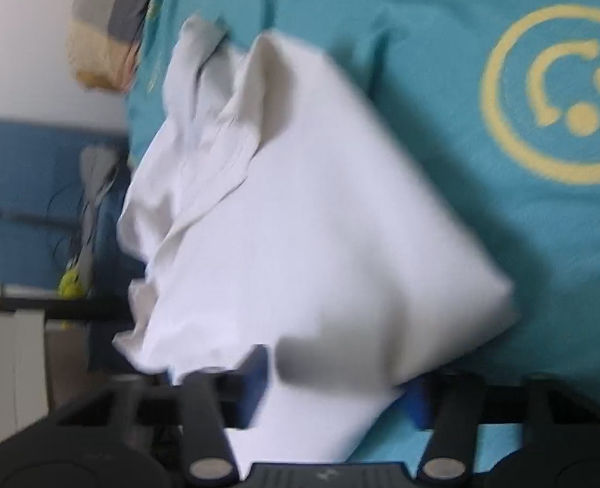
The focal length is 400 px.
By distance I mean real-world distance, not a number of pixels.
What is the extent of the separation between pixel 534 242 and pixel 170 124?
1.154 ft

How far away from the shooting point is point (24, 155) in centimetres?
112.1

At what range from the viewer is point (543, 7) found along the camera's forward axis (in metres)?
0.119

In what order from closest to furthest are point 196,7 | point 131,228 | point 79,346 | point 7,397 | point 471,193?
point 471,193 < point 131,228 < point 196,7 < point 7,397 < point 79,346

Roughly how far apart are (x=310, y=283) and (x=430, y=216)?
6.1 centimetres

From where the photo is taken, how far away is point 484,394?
7.8 cm

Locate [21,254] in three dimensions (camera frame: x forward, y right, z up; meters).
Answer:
(1.266, -1.082, -0.027)

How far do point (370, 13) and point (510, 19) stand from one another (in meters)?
0.087

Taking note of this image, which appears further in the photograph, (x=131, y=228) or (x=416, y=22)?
(x=131, y=228)

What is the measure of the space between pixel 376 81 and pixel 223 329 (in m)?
0.159

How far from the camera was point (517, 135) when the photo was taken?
0.415 feet

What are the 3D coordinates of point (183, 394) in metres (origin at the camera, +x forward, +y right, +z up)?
(0.083, -0.027, -0.034)

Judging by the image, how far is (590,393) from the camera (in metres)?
0.089

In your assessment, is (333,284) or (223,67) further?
(223,67)

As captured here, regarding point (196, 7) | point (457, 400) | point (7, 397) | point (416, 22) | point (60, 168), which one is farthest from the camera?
point (60, 168)

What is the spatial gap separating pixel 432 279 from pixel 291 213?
8.2 cm

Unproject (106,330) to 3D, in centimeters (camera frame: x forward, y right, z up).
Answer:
(119.5, -64.9, -28.2)

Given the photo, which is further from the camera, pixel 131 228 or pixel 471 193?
pixel 131 228

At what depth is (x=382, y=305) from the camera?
0.400ft

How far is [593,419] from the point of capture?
0.196 feet

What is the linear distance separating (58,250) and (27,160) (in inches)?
14.23

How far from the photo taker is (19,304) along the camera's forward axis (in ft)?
2.436

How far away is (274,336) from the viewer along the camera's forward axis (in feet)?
0.556
